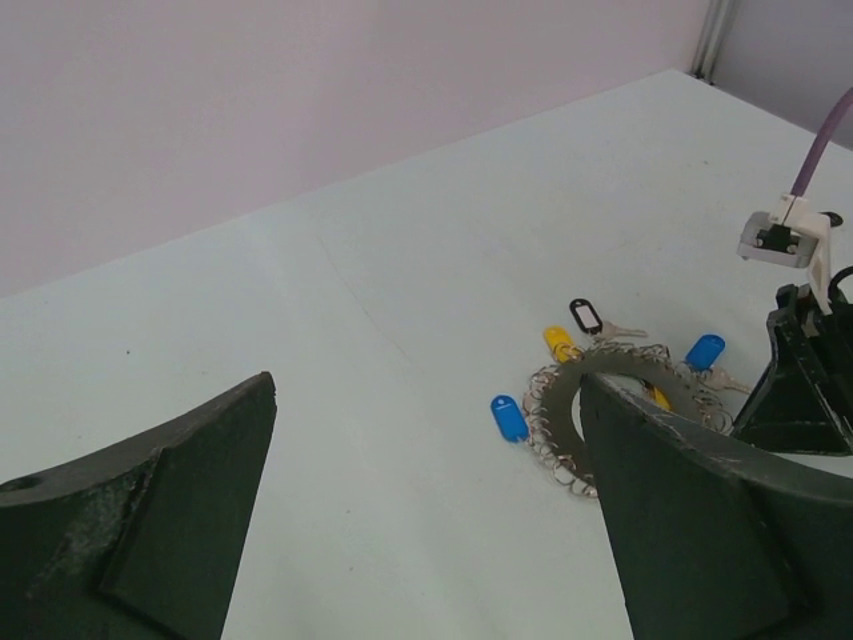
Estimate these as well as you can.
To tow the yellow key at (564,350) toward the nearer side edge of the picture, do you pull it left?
No.
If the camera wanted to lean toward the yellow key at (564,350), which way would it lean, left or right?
Right.
